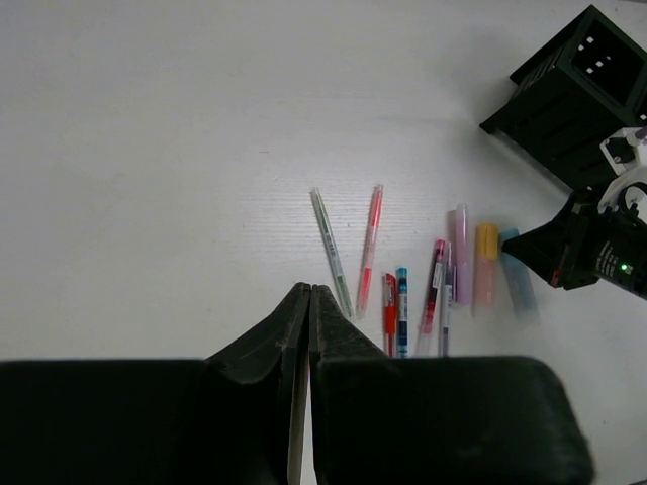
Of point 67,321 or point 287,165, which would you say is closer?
point 67,321

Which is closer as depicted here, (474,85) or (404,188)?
(404,188)

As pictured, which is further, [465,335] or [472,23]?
[472,23]

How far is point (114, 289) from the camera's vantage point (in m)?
0.37

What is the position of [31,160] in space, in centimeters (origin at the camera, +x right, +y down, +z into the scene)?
(-28.1, -8.4, 37.3)

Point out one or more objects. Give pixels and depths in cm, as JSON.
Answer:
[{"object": "dark red pen", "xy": [435, 283], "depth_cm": 44.8}, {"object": "teal pen", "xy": [401, 301], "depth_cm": 43.4}, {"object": "green pen", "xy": [332, 254], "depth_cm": 42.4}, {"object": "pink pen", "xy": [369, 248], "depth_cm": 43.5}]

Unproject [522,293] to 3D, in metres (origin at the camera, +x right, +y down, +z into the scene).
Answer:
(0.240, 0.056, 0.482)

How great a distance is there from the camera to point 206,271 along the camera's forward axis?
1.293 ft

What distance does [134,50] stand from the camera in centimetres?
42.0

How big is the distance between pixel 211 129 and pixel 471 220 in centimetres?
32.2

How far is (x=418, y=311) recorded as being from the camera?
0.44 m

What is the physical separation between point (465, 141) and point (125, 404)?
533 millimetres

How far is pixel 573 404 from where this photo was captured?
18.53 inches

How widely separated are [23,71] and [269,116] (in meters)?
0.24

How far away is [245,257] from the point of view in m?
0.41

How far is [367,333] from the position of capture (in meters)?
0.42

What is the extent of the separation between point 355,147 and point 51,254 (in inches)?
12.99

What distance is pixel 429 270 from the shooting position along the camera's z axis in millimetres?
457
